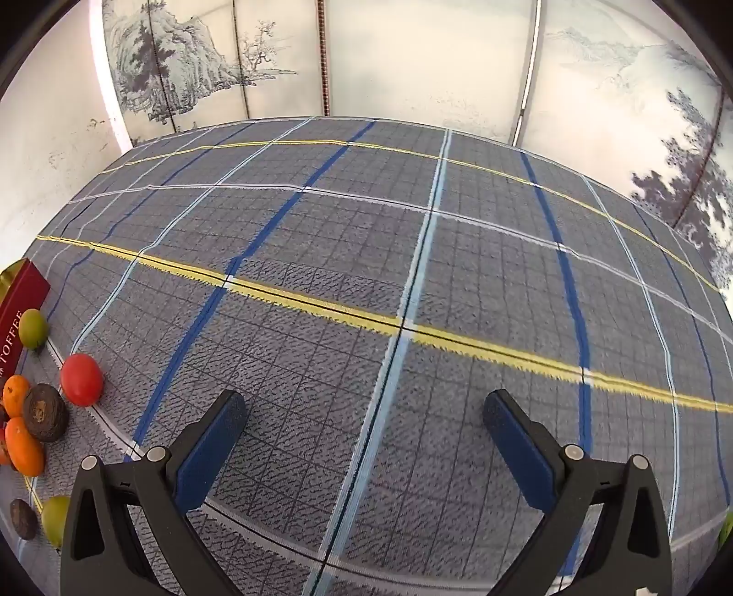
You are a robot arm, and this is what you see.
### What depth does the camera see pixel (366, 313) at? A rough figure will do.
0.14m

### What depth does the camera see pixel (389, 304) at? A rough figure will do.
0.14m

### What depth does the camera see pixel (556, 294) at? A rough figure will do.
0.15m

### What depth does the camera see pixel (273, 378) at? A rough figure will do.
0.12m

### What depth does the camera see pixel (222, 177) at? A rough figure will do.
0.24m

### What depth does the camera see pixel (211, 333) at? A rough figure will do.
0.13m

